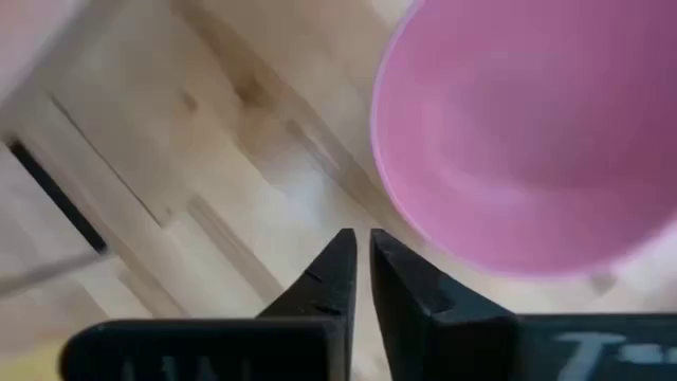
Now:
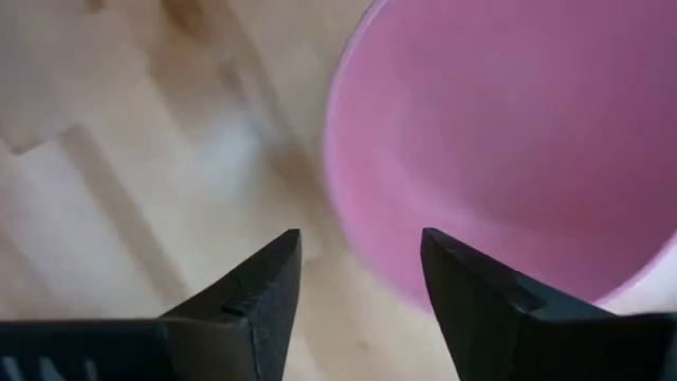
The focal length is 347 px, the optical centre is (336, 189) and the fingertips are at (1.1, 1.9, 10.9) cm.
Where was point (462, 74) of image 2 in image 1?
[480, 72]
